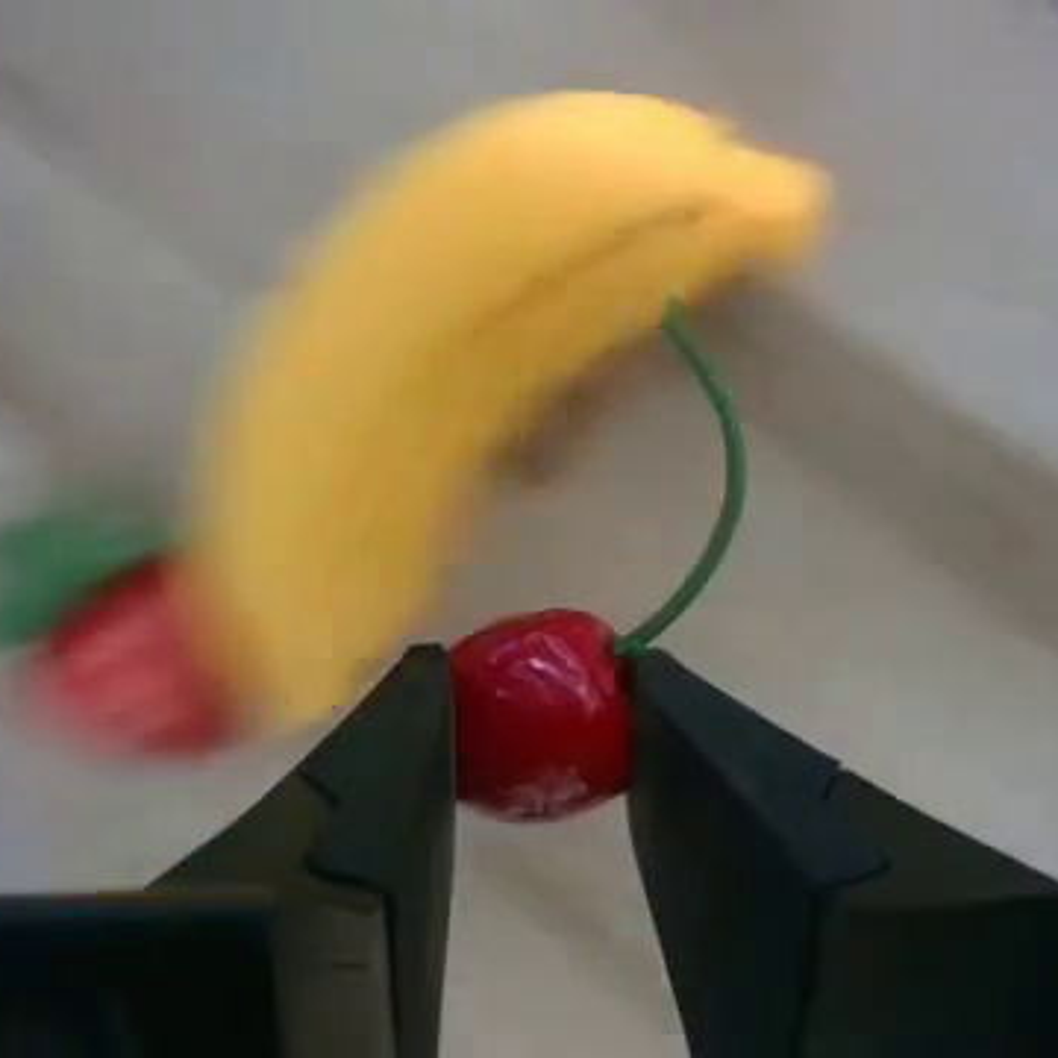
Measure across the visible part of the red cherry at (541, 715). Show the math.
Actual span: about 2.2 cm
Edges: (535, 614), (549, 819)
Span in the image = sqrt((549 - 535)^2 + (819 - 614)^2) = 205 px
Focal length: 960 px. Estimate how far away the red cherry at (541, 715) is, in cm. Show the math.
Distance = focal length * actual span / span in the image = 960 * 2.2 / 205 = 10.3 cm
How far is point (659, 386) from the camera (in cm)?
13.5
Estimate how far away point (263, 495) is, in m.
0.116
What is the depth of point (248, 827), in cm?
6.5
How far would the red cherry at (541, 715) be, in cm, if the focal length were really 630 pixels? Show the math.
Distance = focal length * actual span / span in the image = 630 * 2.2 / 205 = 6.8 cm
